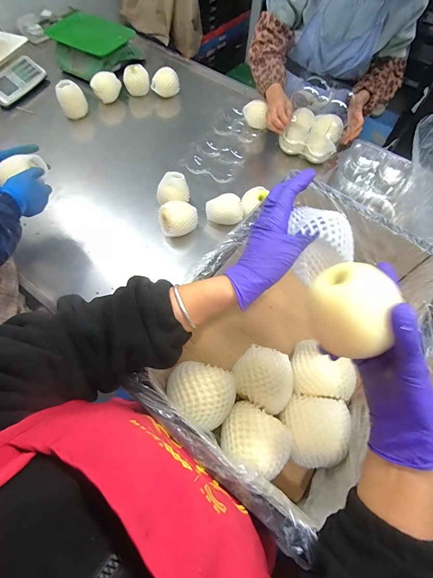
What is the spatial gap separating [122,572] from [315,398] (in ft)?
1.007

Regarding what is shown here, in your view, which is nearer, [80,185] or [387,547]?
[387,547]

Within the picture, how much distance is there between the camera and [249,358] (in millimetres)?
433

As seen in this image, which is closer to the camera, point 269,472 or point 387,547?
point 387,547

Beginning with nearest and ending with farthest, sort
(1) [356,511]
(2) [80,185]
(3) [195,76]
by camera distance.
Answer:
(1) [356,511]
(2) [80,185]
(3) [195,76]

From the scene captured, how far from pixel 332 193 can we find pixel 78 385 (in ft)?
1.711

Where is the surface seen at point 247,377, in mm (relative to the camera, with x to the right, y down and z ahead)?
(44, 125, 411)

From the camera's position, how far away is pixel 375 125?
2300 mm

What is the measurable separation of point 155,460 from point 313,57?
1.165 metres

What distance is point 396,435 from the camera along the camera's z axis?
0.274 m

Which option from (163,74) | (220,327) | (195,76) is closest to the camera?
(220,327)

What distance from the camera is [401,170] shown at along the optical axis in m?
0.909

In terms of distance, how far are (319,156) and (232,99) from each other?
0.394 m

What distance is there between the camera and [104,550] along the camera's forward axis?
0.175 m

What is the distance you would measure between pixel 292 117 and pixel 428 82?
0.969m

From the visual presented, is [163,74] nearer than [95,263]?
No

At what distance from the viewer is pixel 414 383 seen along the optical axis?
9.84 inches

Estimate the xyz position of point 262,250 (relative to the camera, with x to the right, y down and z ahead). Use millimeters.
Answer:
(56, -46, 351)

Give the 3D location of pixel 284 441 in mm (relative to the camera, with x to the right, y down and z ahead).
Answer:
(89, 198, 378)

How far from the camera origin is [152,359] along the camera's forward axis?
0.340 metres

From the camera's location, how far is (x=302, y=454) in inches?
15.52

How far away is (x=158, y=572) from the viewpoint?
0.168 metres

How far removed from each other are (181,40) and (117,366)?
71.19 inches
